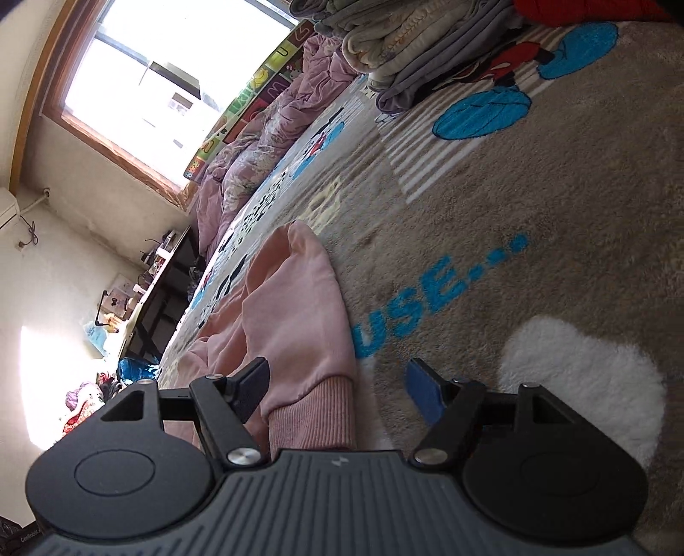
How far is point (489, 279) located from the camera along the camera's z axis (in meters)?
0.138

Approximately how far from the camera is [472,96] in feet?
0.826

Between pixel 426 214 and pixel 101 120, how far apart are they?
2.422 m

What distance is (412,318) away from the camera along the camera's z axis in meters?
0.169

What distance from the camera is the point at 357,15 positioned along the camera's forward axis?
0.963 ft

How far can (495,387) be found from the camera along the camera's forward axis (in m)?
0.109

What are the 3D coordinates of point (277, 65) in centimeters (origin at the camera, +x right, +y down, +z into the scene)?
(-32.4, -119.2, 137.1)

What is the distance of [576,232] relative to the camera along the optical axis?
0.351 ft

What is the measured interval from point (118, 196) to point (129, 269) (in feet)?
2.010

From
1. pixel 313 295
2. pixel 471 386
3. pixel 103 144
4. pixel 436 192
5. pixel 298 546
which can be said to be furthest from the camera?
pixel 103 144

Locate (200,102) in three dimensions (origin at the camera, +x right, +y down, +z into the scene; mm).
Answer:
(-833, -1130, 1564)

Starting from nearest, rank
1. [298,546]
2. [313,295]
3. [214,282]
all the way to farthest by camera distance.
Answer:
[298,546] < [313,295] < [214,282]

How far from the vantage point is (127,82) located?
139.3 centimetres

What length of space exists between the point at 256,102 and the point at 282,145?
46.1cm

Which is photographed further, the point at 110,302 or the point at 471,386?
the point at 110,302

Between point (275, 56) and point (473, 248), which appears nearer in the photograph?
point (473, 248)

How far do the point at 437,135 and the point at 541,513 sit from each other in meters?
0.292

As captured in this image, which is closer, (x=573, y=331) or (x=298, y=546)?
(x=298, y=546)

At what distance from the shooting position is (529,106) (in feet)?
0.555

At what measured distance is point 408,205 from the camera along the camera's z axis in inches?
9.15

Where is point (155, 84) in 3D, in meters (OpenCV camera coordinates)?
(-1.142, -1.282, 1.441)

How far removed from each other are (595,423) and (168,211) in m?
2.335

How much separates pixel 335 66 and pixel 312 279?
1.317 m
